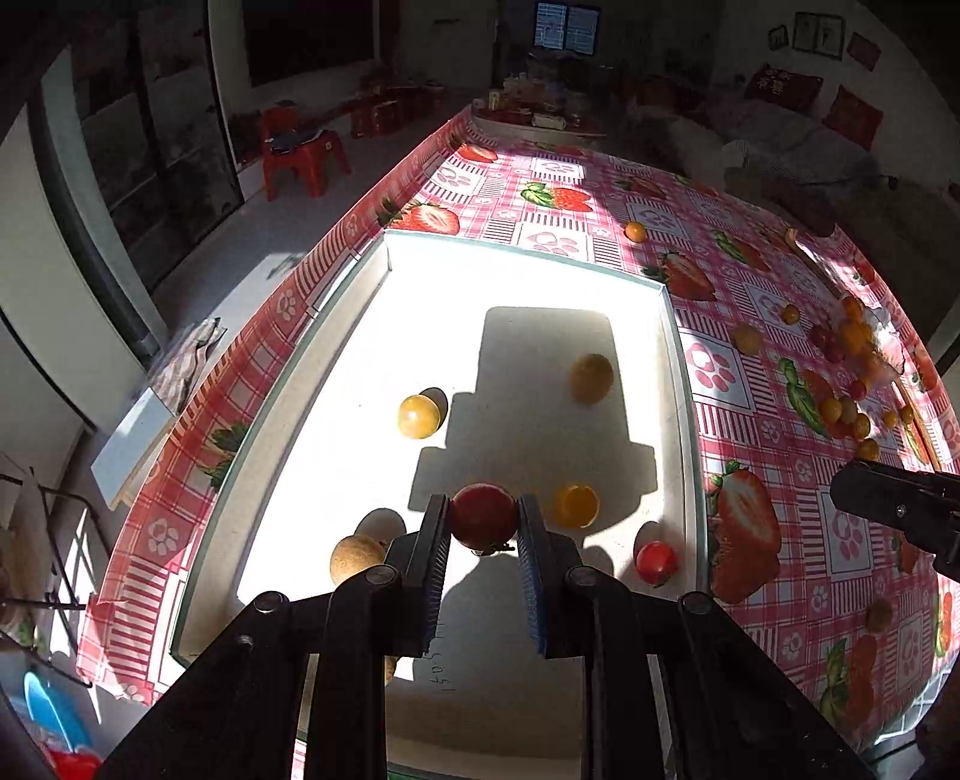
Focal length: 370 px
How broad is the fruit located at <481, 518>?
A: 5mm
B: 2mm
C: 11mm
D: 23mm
D: 23mm
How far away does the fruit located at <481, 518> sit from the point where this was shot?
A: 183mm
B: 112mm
B: 112mm
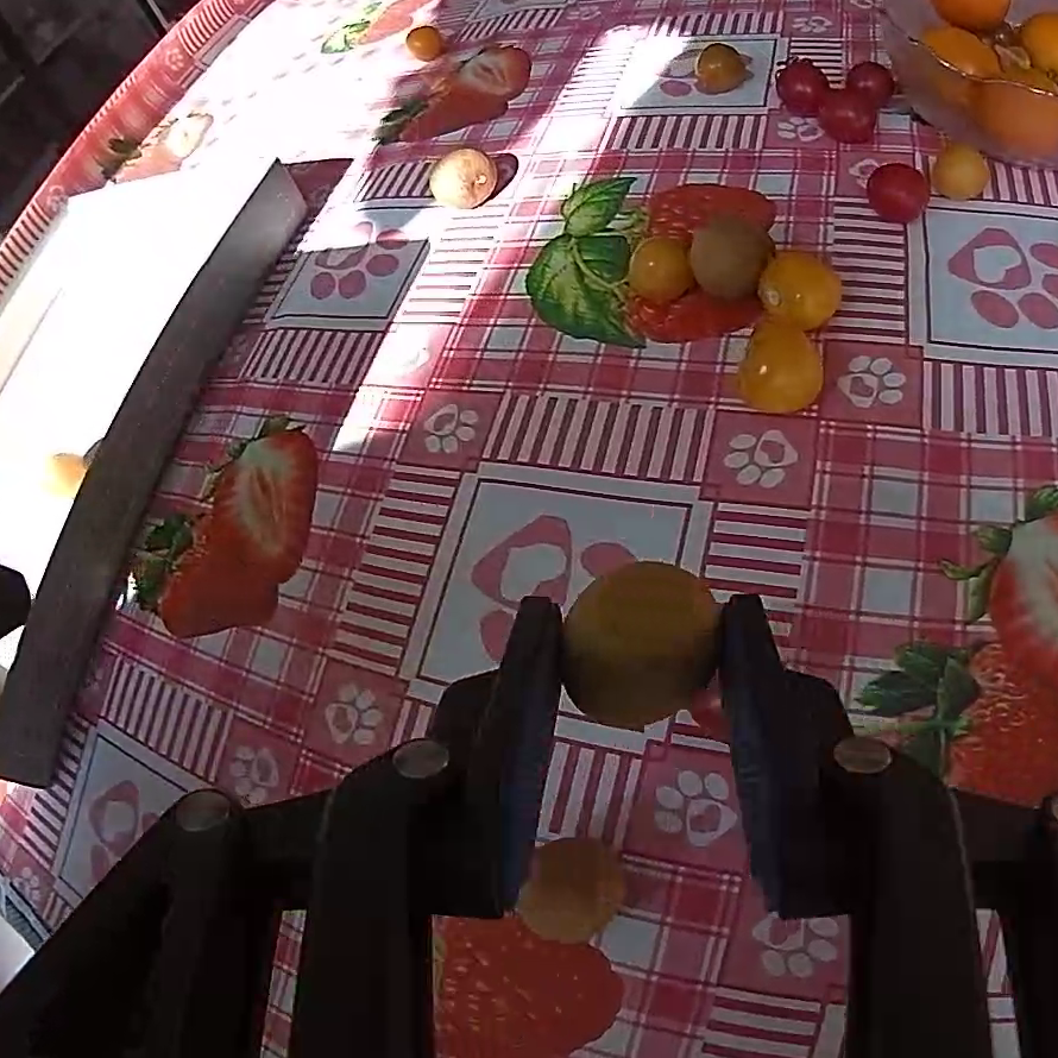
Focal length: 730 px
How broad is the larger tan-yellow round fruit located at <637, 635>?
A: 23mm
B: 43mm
A: 23mm
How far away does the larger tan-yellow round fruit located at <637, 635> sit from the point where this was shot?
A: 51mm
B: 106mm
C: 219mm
B: 106mm
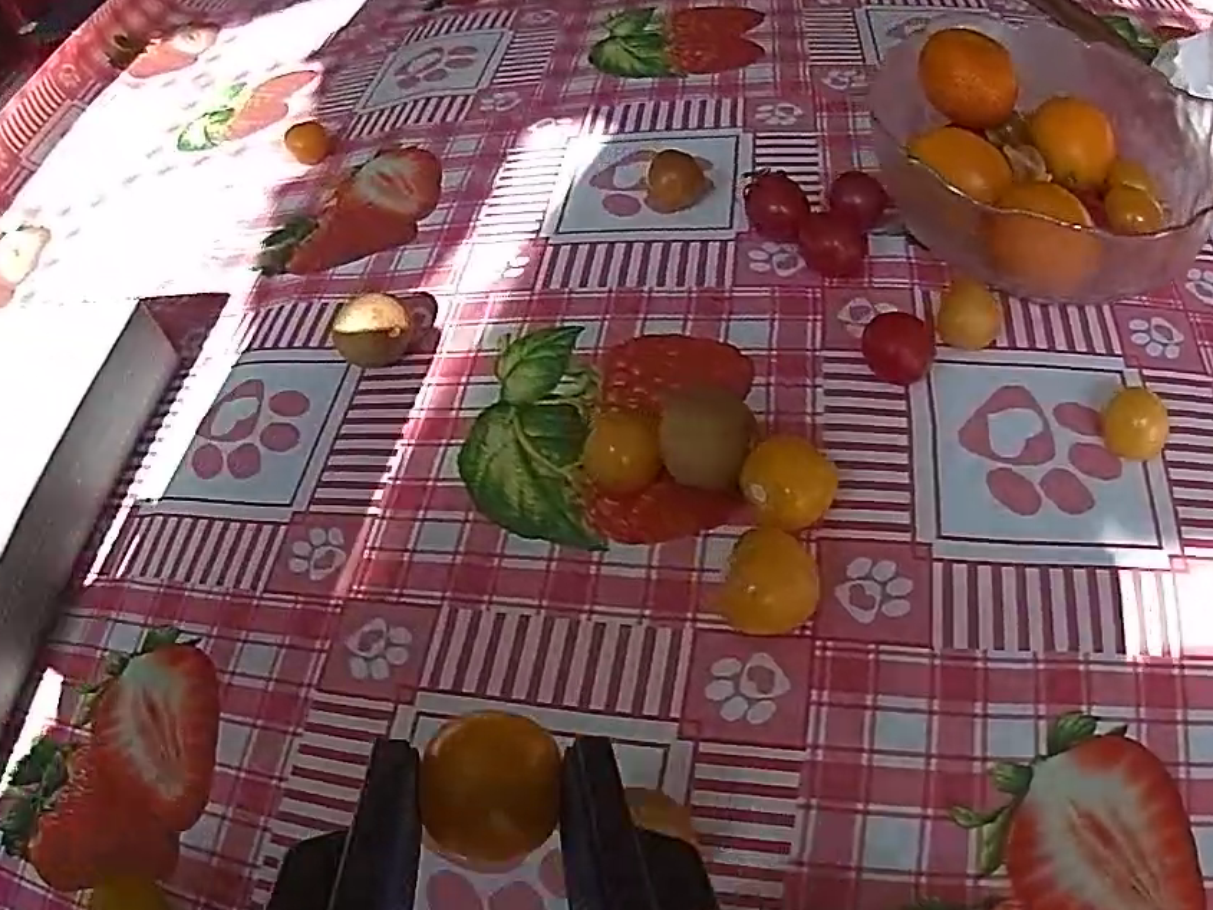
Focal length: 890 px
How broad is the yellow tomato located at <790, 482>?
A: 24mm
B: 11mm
A: 24mm
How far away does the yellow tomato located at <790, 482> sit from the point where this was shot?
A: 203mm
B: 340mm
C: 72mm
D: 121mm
A: 203mm
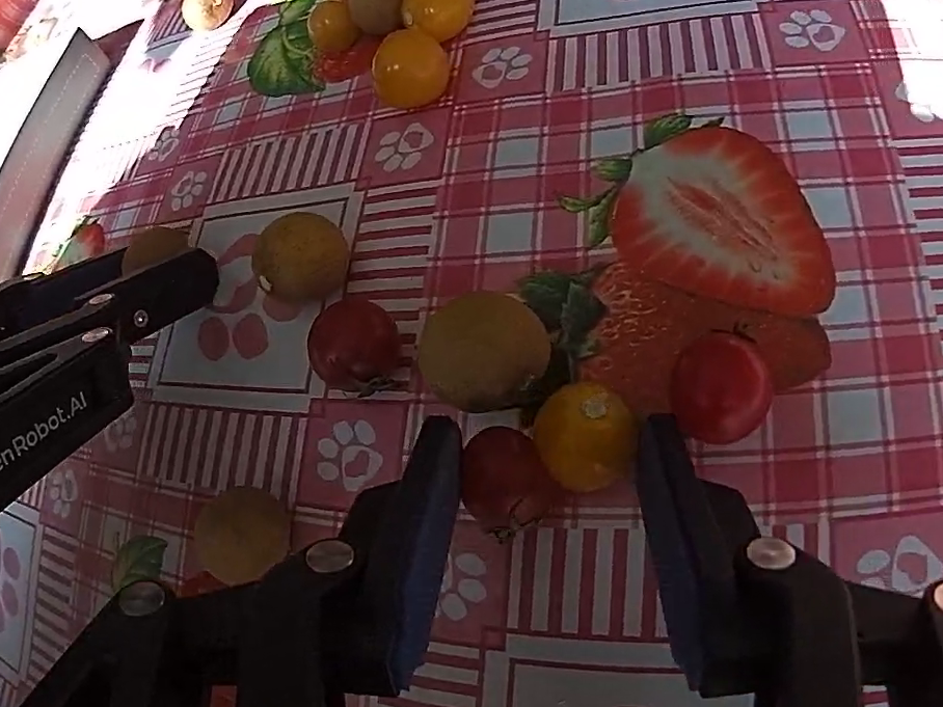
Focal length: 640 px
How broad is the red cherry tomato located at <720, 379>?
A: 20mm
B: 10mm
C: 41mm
A: 20mm
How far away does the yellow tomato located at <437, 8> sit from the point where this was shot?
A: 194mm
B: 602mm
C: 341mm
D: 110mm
A: 194mm
